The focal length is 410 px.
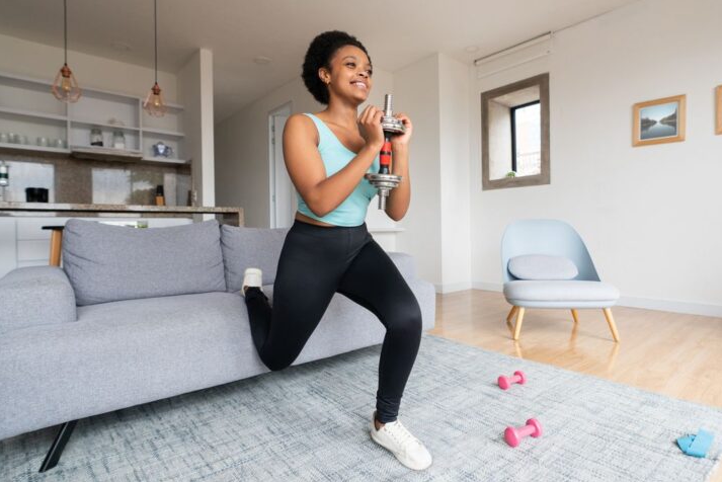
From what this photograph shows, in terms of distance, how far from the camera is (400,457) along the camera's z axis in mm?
1157

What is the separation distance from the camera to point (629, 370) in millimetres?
1967

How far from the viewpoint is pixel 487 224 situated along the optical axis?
4.78 meters

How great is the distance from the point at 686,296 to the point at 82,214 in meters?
4.76

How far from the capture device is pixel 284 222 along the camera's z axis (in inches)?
242

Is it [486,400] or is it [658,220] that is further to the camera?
[658,220]

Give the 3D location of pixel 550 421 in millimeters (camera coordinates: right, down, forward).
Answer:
(663, 632, 1421)

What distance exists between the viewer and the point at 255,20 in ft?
13.0

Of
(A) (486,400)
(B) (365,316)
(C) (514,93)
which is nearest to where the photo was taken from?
(A) (486,400)

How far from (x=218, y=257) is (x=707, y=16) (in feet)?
13.4

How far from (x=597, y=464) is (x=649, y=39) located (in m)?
3.79

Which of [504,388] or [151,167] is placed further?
[151,167]

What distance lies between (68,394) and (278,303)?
68 cm

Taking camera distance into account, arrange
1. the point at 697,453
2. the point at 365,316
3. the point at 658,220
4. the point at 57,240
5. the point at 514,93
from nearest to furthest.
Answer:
the point at 697,453, the point at 365,316, the point at 57,240, the point at 658,220, the point at 514,93

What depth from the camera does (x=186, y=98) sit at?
4975mm

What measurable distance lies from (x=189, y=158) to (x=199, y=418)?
162 inches

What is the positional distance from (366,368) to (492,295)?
9.06 ft

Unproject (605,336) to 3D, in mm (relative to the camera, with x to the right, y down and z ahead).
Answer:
(1552, 608, 2582)

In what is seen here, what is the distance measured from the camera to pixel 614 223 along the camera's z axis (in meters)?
3.74

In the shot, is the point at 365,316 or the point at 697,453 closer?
the point at 697,453

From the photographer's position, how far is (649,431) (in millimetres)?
1344

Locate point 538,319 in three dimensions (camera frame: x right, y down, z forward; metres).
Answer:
(1.33, 0.59, 3.05)

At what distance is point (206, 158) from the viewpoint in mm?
4568
